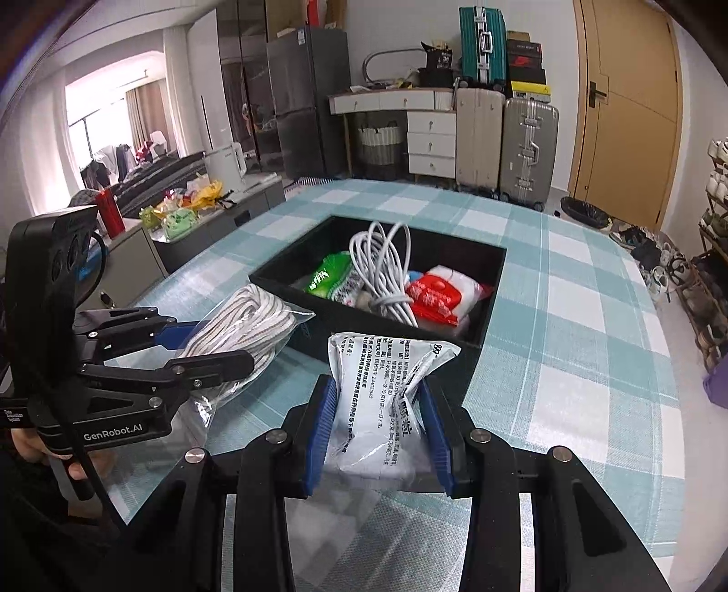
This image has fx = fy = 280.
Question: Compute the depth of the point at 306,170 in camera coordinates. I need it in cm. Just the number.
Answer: 219.9

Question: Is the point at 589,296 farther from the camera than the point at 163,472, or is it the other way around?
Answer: point at 589,296

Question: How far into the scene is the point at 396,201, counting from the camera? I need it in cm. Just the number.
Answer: 49.2

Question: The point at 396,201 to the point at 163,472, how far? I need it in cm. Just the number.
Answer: 52.5

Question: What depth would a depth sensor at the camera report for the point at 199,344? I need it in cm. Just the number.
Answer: 15.9

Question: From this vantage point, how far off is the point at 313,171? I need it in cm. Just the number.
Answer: 218.7

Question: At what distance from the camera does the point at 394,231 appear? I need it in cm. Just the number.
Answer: 22.5

